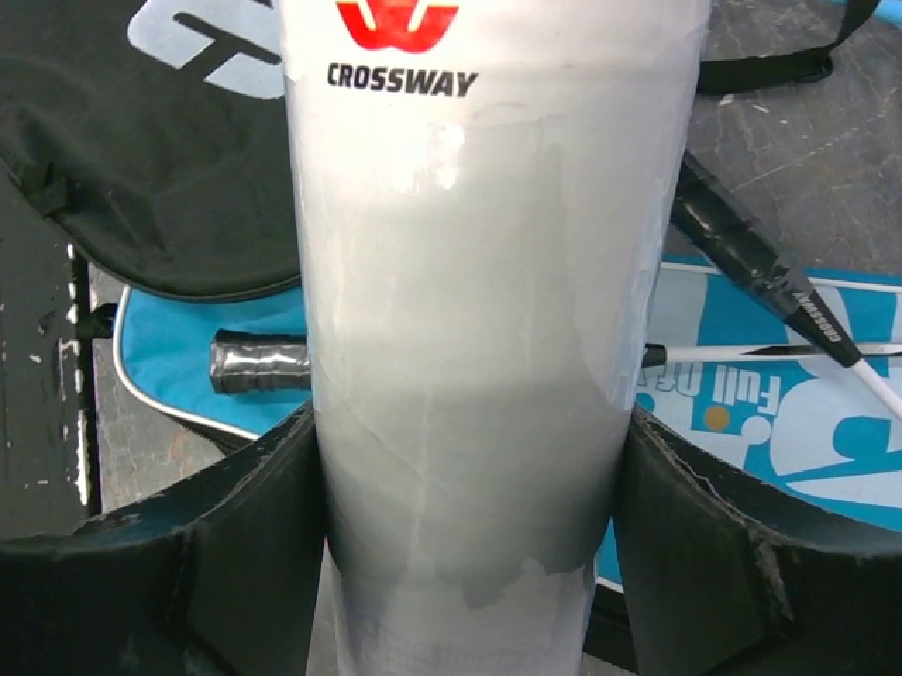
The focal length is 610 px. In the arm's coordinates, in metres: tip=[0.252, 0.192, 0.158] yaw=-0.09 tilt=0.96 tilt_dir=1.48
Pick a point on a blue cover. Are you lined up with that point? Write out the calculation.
Blue cover: pixel (782, 416)
Going straight down, the gripper lands at: (472, 408)
Error right in the image: about 0.140 m
Error up in the image: about -0.009 m
Image right, in the arm's axes = (cos(yaw), sin(yaw)) = (cos(-0.09), sin(-0.09)) = (0.996, -0.090)
Image up, in the arm's axes = (-sin(yaw), cos(yaw)) = (0.090, 0.996)
Move = error right * image right + error up * image up = 0.140 * (0.996, -0.090) + (-0.009) * (0.090, 0.996) = (0.139, -0.022) m
Goal = tip + move = (0.252, 0.192) + (0.139, -0.022) = (0.391, 0.170) m
Distance to move = sqrt(0.139^2 + (-0.022)^2) = 0.141 m
Lined up (within 0.02 m)? 0.141 >= 0.02, so no
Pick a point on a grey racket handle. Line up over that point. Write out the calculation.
Grey racket handle: pixel (260, 362)
Going straight down, the gripper lands at: (472, 408)
Error right in the image: about -0.095 m
Error up in the image: about 0.016 m
Image right, in the arm's axes = (cos(yaw), sin(yaw)) = (cos(-0.09), sin(-0.09)) = (0.996, -0.090)
Image up, in the arm's axes = (-sin(yaw), cos(yaw)) = (0.090, 0.996)
Move = error right * image right + error up * image up = -0.095 * (0.996, -0.090) + 0.016 * (0.090, 0.996) = (-0.093, 0.024) m
Goal = tip + move = (0.252, 0.192) + (-0.093, 0.024) = (0.159, 0.216) m
Distance to move = sqrt((-0.093)^2 + 0.024^2) = 0.096 m
Lined up already (within 0.02 m)? 0.096 >= 0.02, so no
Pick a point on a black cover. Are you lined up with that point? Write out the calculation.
Black cover: pixel (123, 97)
Going straight down, the gripper lands at: (472, 408)
Error right in the image: about -0.154 m
Error up in the image: about 0.132 m
Image right, in the arm's axes = (cos(yaw), sin(yaw)) = (cos(-0.09), sin(-0.09)) = (0.996, -0.090)
Image up, in the arm's axes = (-sin(yaw), cos(yaw)) = (0.090, 0.996)
Move = error right * image right + error up * image up = -0.154 * (0.996, -0.090) + 0.132 * (0.090, 0.996) = (-0.142, 0.145) m
Goal = tip + move = (0.252, 0.192) + (-0.142, 0.145) = (0.110, 0.337) m
Distance to move = sqrt((-0.142)^2 + 0.145^2) = 0.203 m
Lined up (within 0.02 m)? 0.203 >= 0.02, so no
